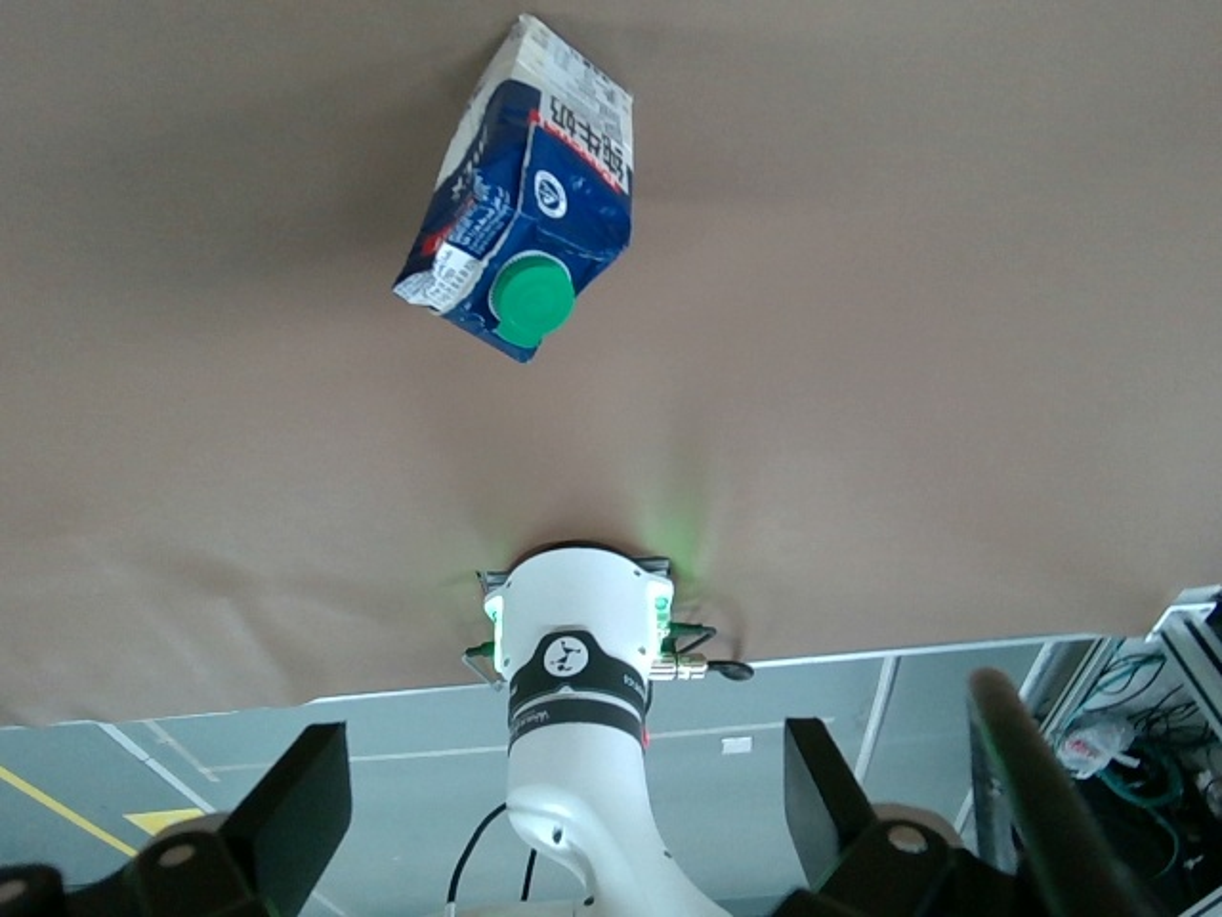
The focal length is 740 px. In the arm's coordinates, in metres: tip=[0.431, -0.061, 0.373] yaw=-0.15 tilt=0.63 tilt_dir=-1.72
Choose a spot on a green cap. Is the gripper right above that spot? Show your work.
Green cap: at (531, 295)
Where the gripper would land: (583, 297)
Error right in the picture ≈ -0.019 m
Error up in the picture ≈ 0.008 m
Picture right, in the arm's axes = (cos(yaw), sin(yaw)) = (cos(-0.15), sin(-0.15)) = (0.989, -0.149)
Picture up, in the arm's axes = (-sin(yaw), cos(yaw)) = (0.149, 0.989)
Move = error right * picture right + error up * picture up = -0.019 * (0.989, -0.149) + 0.008 * (0.149, 0.989) = (-0.018, 0.011) m
Target = tip + move = (0.431, -0.061) + (-0.018, 0.011) = (0.413, -0.050) m
Length of the move = sqrt((-0.018)^2 + 0.011^2) = 0.021 m
Lined up (within 0.02 m)? 0.021 >= 0.02, so no
